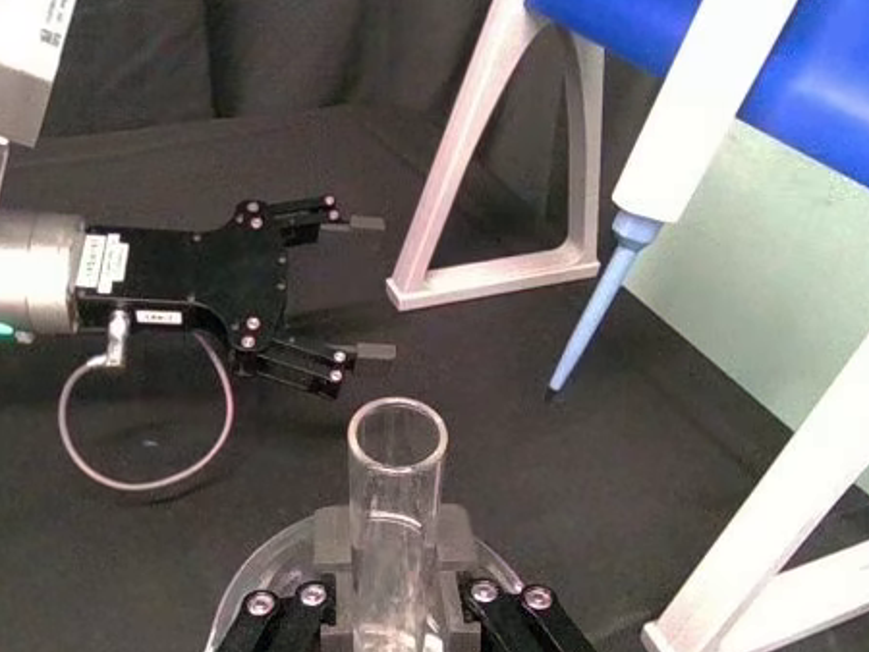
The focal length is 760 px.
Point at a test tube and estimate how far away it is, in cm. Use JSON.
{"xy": [396, 436], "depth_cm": 14.5}
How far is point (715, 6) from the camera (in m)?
0.276
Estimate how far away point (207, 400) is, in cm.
45.1
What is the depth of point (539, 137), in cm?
85.8
